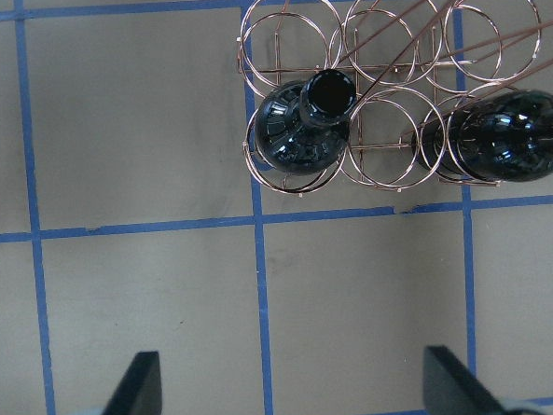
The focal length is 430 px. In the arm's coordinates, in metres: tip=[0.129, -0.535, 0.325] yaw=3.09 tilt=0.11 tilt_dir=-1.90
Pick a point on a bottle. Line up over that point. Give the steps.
Bottle: pixel (315, 144)
Going straight down, the gripper lands at: (260, 255)
Offset right in the picture ≈ 0.035 m
Offset up in the picture ≈ 0.099 m
Picture right, in the arm's axes = (cos(yaw), sin(yaw)) = (cos(3.09), sin(3.09)) = (-0.999, 0.052)
Picture up, in the arm's axes = (-sin(yaw), cos(yaw)) = (-0.052, -0.999)
Move = offset right × picture right + offset up × picture up = 0.035 × (-0.999, 0.052) + 0.099 × (-0.052, -0.999) = (-0.040, -0.097) m
New position = tip + move = (0.129, -0.535) + (-0.040, -0.097) = (0.089, -0.632) m
Length of the move = √((-0.040)² + (-0.097)²) = 0.105 m
Already lined up (within 0.02 m)? 0.105 ≥ 0.02, so no
